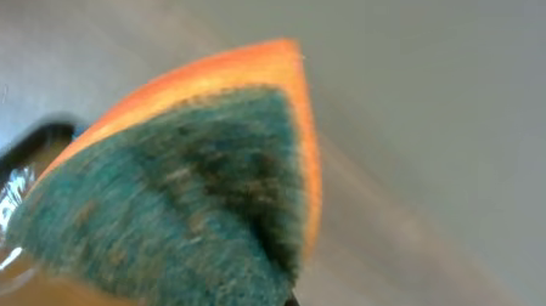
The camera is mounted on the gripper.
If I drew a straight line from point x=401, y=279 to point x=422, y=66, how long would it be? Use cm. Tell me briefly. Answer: Around 27.4 centimetres.
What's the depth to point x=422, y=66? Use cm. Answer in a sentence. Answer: Point x=422, y=66 sits about 37.7 centimetres away.
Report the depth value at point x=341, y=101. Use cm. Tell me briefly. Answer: Close to 45.9 centimetres.
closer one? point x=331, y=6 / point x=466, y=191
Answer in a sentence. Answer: Point x=331, y=6 is closer.
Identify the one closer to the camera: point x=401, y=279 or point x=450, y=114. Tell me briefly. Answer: Looks like point x=450, y=114.
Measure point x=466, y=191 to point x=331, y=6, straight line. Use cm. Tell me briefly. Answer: About 26.3 centimetres.
